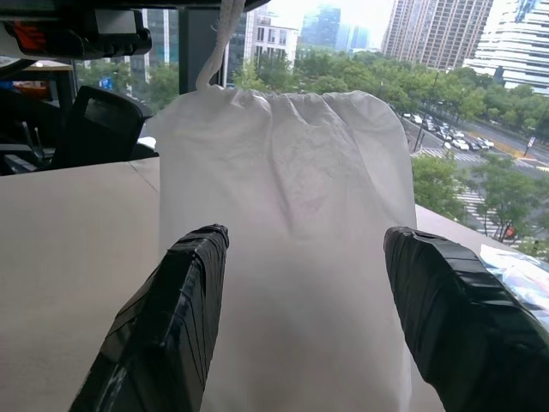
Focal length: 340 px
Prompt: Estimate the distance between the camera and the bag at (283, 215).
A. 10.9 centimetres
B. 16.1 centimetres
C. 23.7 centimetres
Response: B

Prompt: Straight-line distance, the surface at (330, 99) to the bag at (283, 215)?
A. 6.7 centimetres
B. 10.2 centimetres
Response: A

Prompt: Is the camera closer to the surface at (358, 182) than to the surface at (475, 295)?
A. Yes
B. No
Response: B

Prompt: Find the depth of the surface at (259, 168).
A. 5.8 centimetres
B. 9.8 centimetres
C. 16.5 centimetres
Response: C

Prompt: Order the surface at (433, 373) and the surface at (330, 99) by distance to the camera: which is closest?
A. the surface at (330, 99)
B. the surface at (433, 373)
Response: B

